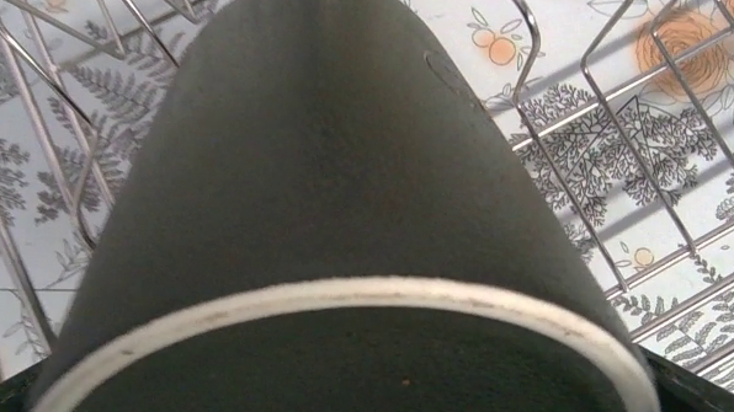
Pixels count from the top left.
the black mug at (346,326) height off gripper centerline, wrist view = up by 36 mm
